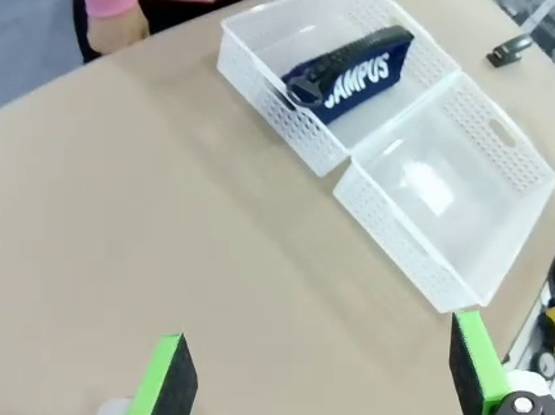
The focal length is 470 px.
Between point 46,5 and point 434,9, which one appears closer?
point 434,9

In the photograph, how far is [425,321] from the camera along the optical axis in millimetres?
508

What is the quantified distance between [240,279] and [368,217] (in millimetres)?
159

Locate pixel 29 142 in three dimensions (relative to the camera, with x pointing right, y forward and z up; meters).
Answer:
(-0.259, 0.444, 0.068)

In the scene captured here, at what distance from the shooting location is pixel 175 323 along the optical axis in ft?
1.37

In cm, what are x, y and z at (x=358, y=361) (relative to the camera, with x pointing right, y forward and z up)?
(8.3, 46.1, -15.7)

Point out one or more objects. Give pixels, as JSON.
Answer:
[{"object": "pouch", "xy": [352, 80]}]

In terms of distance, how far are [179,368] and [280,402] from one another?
1.039ft

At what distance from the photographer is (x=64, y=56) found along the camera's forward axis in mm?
1589

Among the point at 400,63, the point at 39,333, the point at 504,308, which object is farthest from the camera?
the point at 400,63

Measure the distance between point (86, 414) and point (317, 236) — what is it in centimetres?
29.6

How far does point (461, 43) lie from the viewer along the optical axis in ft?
2.65

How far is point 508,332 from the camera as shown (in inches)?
21.42

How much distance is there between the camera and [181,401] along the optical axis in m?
0.13

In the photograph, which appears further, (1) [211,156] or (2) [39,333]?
(1) [211,156]

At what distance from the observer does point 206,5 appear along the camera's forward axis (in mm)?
750

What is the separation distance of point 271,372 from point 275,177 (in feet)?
0.70

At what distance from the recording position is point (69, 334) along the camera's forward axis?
37.9cm
